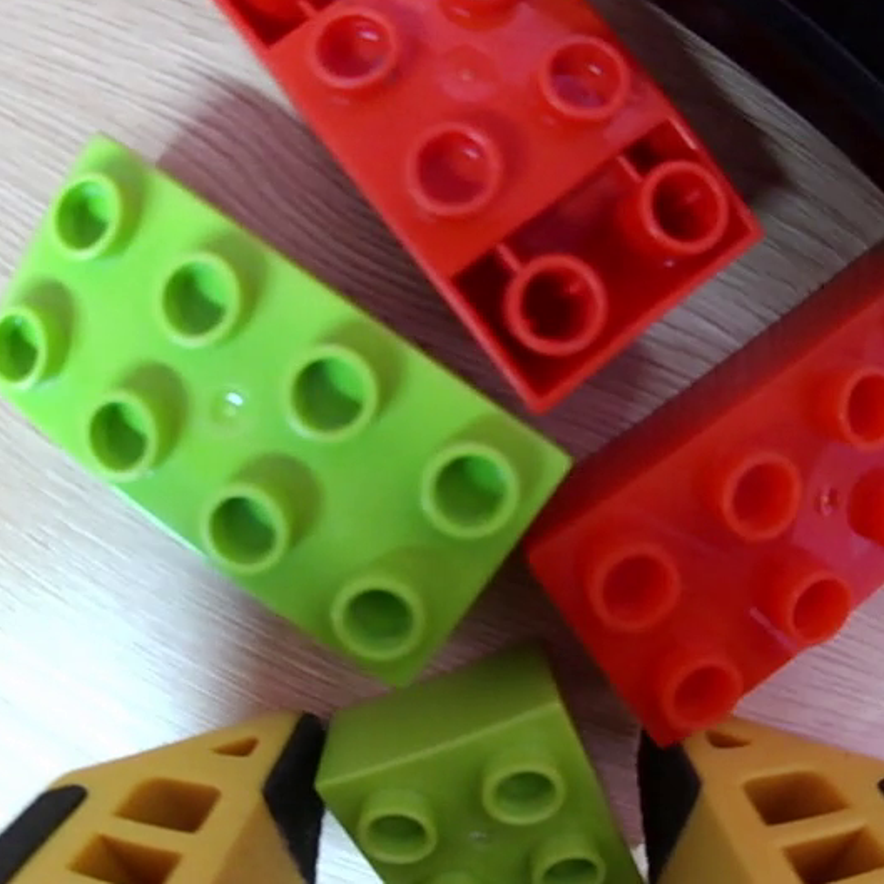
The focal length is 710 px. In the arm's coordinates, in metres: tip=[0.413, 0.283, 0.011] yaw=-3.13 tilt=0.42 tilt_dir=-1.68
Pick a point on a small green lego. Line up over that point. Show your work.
Small green lego: pixel (452, 737)
Going straight down, the gripper lands at: (486, 742)
Offset right in the image: about -0.005 m
Offset up in the image: about 0.010 m
Image right, in the arm's axes = (cos(yaw), sin(yaw)) = (cos(-3.13), sin(-3.13)) = (-1.000, -0.012)
Image up, in the arm's axes = (-sin(yaw), cos(yaw)) = (0.012, -1.000)
Move = offset right * image right + offset up * image up = -0.005 * (-1.000, -0.012) + 0.010 * (0.012, -1.000) = (0.005, -0.010) m
New position = tip + move = (0.413, 0.283) + (0.005, -0.010) = (0.418, 0.273) m
Length of the move = sqrt(0.005^2 + (-0.010)^2) = 0.011 m
Lined up before the move (within 0.02 m)? 0.011 < 0.02, so yes
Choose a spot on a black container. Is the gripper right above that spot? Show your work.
Black container: pixel (849, 52)
Going straight down, the gripper lands at: (486, 742)
Offset right in the image: about 0.033 m
Offset up in the image: about 0.082 m
Image right, in the arm's axes = (cos(yaw), sin(yaw)) = (cos(-3.13), sin(-3.13)) = (-1.000, -0.012)
Image up, in the arm's axes = (-sin(yaw), cos(yaw)) = (0.012, -1.000)
Move = offset right * image right + offset up * image up = 0.033 * (-1.000, -0.012) + 0.082 * (0.012, -1.000) = (-0.032, -0.082) m
New position = tip + move = (0.413, 0.283) + (-0.032, -0.082) = (0.381, 0.201) m
Length of the move = sqrt((-0.032)^2 + (-0.082)^2) = 0.088 m
Lined up (within 0.02 m)? 0.088 >= 0.02, so no
